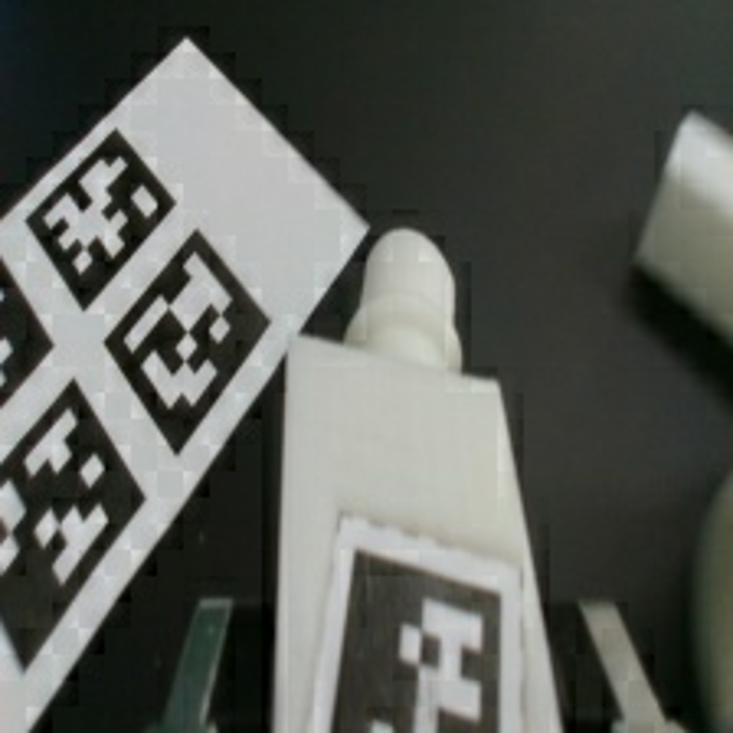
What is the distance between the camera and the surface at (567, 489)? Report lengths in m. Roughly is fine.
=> 0.19
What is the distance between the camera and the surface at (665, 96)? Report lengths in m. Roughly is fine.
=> 0.27
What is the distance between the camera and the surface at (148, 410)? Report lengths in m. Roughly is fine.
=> 0.20
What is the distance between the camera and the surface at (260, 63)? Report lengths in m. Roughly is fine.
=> 0.28
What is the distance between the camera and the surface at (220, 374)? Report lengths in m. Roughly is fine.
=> 0.21
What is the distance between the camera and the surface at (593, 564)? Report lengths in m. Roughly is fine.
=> 0.18
